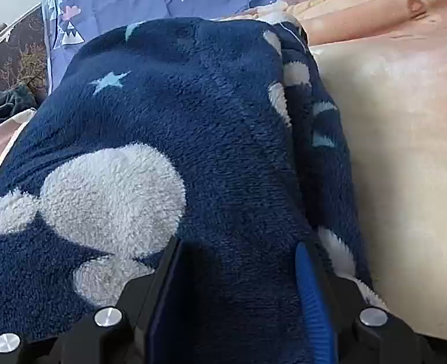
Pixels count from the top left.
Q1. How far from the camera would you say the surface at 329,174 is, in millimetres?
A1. 145

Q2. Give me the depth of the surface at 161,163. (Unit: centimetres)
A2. 14.1

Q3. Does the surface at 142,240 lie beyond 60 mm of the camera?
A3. Yes

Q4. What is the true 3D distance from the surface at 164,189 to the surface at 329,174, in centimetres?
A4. 6.8

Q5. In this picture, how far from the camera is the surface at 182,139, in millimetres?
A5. 146

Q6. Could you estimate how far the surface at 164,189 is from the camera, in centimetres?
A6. 13.5

